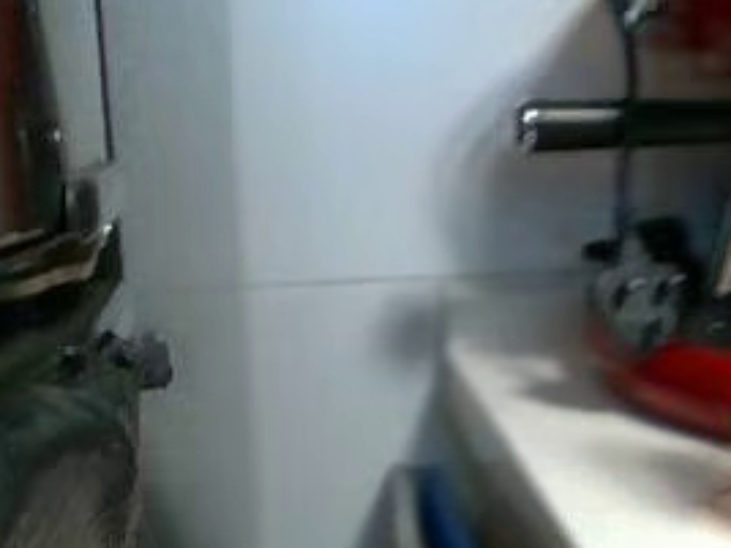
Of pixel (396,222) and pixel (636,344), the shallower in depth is pixel (636,344).
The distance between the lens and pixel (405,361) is 0.724 m.
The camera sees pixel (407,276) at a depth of 0.715 m.
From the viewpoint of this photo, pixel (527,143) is 0.571 m away.
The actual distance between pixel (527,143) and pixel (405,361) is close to 0.206 m.
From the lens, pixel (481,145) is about 0.705 m away.
